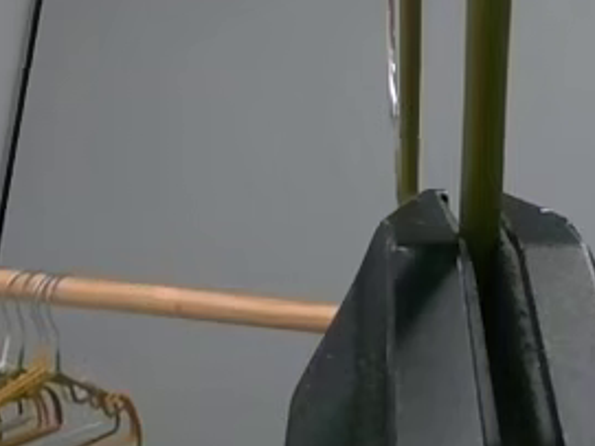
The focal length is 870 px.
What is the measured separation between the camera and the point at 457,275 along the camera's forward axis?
7.3cm

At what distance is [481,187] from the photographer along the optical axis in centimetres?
8.1

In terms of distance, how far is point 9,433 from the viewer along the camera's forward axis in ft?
2.660

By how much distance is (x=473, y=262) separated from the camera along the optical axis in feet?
0.265

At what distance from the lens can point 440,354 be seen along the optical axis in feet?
0.219

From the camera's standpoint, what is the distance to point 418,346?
2.66 inches

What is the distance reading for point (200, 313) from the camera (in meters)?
0.806
